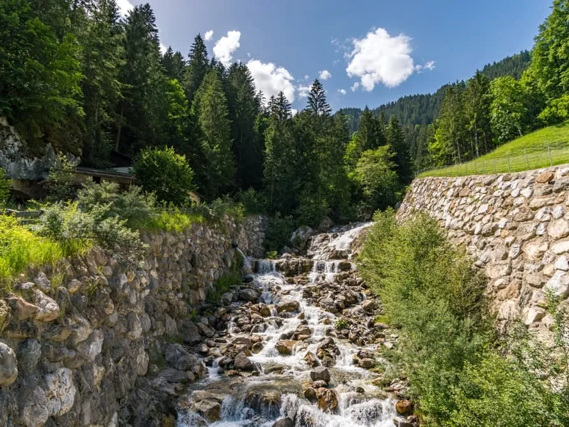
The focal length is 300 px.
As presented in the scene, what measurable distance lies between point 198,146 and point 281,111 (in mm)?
13336

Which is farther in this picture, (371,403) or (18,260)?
(371,403)

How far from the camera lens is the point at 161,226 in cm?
1335

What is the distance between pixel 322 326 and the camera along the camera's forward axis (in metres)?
13.8

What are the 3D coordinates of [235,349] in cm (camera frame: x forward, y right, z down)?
(1193, -194, 539)

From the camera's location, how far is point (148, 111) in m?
28.2

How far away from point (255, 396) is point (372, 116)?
148ft

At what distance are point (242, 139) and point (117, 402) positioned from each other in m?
36.0

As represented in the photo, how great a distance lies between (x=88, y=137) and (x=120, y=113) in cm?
818

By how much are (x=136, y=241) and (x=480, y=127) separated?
46.6 meters

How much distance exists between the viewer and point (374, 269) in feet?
52.7

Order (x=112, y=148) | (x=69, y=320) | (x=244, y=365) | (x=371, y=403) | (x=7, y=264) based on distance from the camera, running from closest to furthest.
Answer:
1. (x=7, y=264)
2. (x=69, y=320)
3. (x=371, y=403)
4. (x=244, y=365)
5. (x=112, y=148)

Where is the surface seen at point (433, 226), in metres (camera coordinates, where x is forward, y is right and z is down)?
(13.84, 6.84, 0.59)

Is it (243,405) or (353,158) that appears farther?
(353,158)

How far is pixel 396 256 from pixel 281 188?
21.0 metres

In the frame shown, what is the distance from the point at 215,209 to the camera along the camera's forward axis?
20505 mm

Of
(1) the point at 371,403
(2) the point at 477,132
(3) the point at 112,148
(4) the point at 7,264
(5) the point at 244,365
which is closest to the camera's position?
(4) the point at 7,264

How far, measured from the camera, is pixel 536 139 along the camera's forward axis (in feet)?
89.9

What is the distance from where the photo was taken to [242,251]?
77.9 feet

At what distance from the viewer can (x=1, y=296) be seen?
15.7ft

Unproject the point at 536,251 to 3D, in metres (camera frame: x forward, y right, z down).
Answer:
(9.27, 7.74, 1.18)

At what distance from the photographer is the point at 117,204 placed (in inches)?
440

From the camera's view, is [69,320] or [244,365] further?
[244,365]
